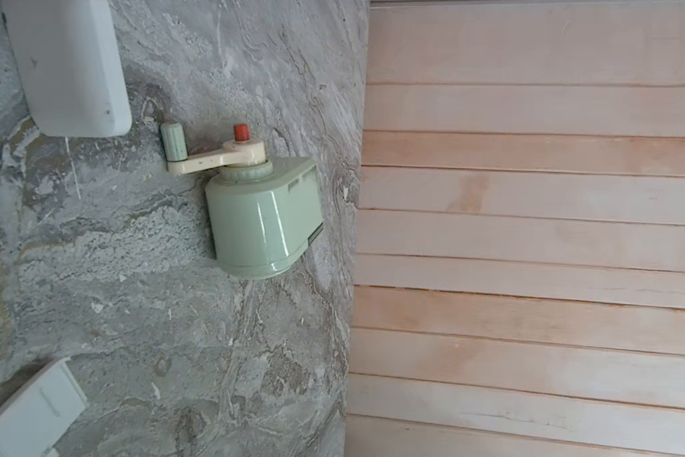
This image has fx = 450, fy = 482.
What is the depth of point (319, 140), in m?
0.50
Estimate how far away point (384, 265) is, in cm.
73.6
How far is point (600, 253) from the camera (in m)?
0.69
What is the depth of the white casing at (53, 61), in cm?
17.4
